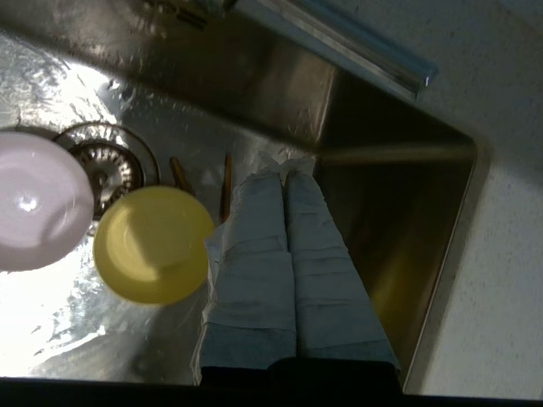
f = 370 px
Give me the direct distance from the yellow bowl at pixel 154,243 to the spot at 72,226. -> Roughly 82 millimeters.
Is the pink bowl at pixel 12,200 nearer the camera than the spot at 194,269, or is it the reverse? -> The pink bowl at pixel 12,200.
How far is the spot at 232,95 to the pink bowl at pixel 12,200? -> Roughly 229 millimeters.
How far does the camera sit from the yellow bowl at pixel 154,243? -> Roughly 382 millimeters.
Give me the depth of the spot at 232,95. -> Roughly 340 millimeters.
Which one is more distant from the lens: the spot at 417,126 or the spot at 143,105? -> The spot at 143,105.
